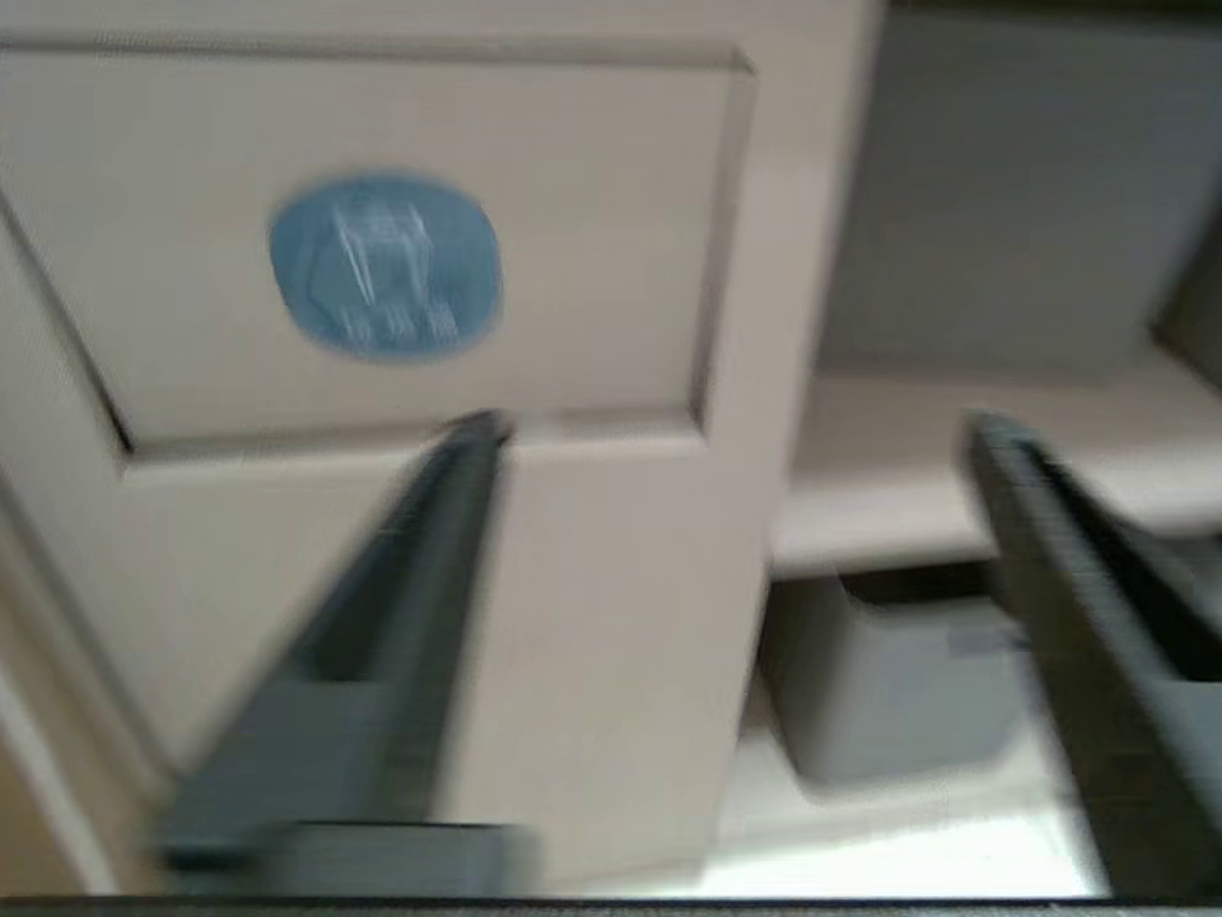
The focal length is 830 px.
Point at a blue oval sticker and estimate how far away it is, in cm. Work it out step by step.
Location: (386, 260)
Edge pixels: (275, 281), (497, 253)
Size in pixels = sqrt((497 - 275)^2 + (281 - 253)^2) = 224 px
Actual size: about 9.9 cm
Depth = focal length * actual size / size in pixels = 830 * 9.9 / 224 = 36.7 cm
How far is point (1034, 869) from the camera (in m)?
0.844
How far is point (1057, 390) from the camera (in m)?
0.722
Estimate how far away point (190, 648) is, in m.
0.488
